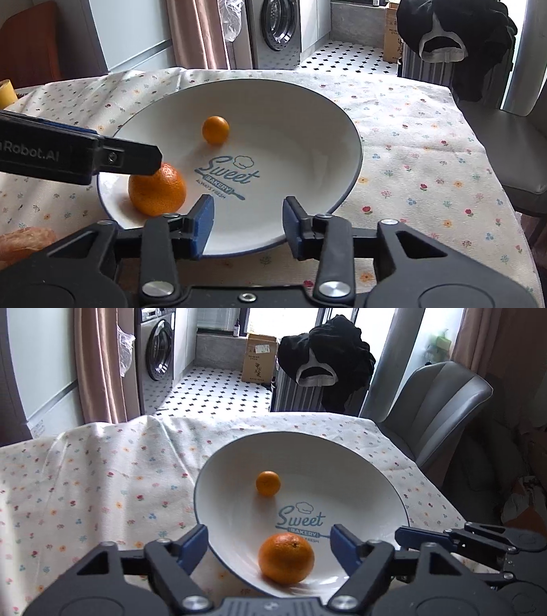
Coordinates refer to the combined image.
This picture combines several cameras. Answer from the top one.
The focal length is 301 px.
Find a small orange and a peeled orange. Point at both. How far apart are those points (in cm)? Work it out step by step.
Small orange: at (215, 129), depth ≈ 27.0 cm
Peeled orange: at (22, 241), depth ≈ 16.6 cm
Gap in the image plane ≈ 16.3 cm
Depth gap = 27.0 - 16.6 = 10.4 cm
Total distance = sqrt(gap in the image plane^2 + depth gap^2) = sqrt(16.3^2 + 10.4^2) = 19.3 cm
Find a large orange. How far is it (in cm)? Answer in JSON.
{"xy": [157, 189], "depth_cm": 19.5}
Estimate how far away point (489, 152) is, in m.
0.624
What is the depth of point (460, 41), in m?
0.761
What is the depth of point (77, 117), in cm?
36.9
